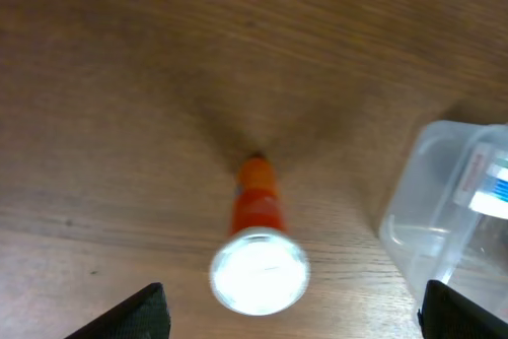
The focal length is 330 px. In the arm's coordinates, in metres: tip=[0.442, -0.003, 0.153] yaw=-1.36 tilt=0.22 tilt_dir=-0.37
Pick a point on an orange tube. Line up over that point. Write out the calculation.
Orange tube: at (258, 212)
Where the gripper would land: (286, 258)
Offset right in the picture ≈ -0.011 m
Offset up in the picture ≈ 0.006 m
Picture right, in the arm's axes = (cos(yaw), sin(yaw)) = (cos(-1.36), sin(-1.36)) = (0.209, -0.978)
Picture up, in the arm's axes = (-sin(yaw), cos(yaw)) = (0.978, 0.209)
Move = offset right · picture right + offset up · picture up = -0.011 · (0.209, -0.978) + 0.006 · (0.978, 0.209) = (0.004, 0.012) m
Target = tip + move = (0.442, -0.003) + (0.004, 0.012) = (0.446, 0.009) m
Length of the move = √(0.004² + 0.012²) = 0.013 m
Lined up before the move (within 0.02 m)? 0.013 < 0.02, so yes
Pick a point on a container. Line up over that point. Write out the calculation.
Container: at (451, 245)
Where the gripper would land: (286, 258)
Offset right in the picture ≈ 0.093 m
Offset up in the picture ≈ -0.021 m, ignoring height (the point only appears above the landing spot because of the viewpoint)
Picture right, in the arm's axes = (cos(yaw), sin(yaw)) = (cos(-1.36), sin(-1.36)) = (0.209, -0.978)
Picture up, in the arm's axes = (-sin(yaw), cos(yaw)) = (0.978, 0.209)
Move = offset right · picture right + offset up · picture up = 0.093 · (0.209, -0.978) + (-0.021) · (0.978, 0.209) = (-0.001, -0.095) m
Target = tip + move = (0.442, -0.003) + (-0.001, -0.095) = (0.441, -0.098) m
Length of the move = √((-0.001)² + (-0.095)²) = 0.095 m
Lined up before the move (within 0.02 m)? 0.095 ≥ 0.02, so no
